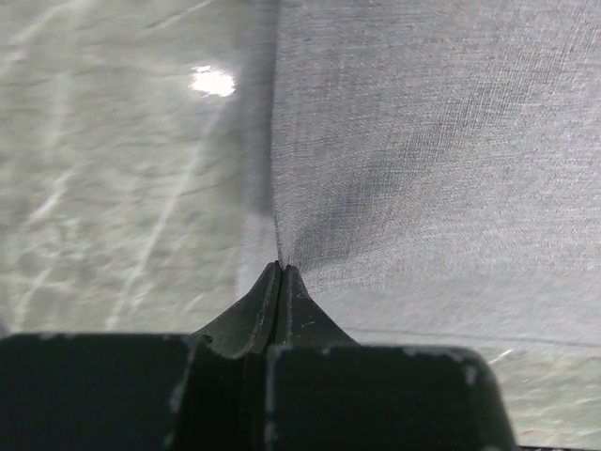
Q1. In this picture, how far from the camera is the spot at pixel <408, 256>? (Unit: inches)
A1. Around 7.2in

Q2. Tell me the distance from the viewpoint to the spot at pixel <169, 313>. (Unit: inches)
A2. Around 8.5in

Q3. Tell me if the spot at pixel <38, 347> is nearer to the camera than 3in. Return a boolean.
A3. True

Q4. Along the viewing direction, how far away is the spot at pixel <153, 240>? (Unit: inches)
A4. Around 7.0in

Q5. The spot at pixel <435, 135> or the spot at pixel <573, 359>, farther from camera?
A5. The spot at pixel <573, 359>

Q6. What's the distance from my viewpoint to the spot at pixel <21, 151>? (Unit: inches)
A6. Around 5.8in

Q7. Please determine how far apart the spot at pixel <573, 359> and the spot at pixel <408, 256> are. (Unit: inches)
A7. Around 6.9in

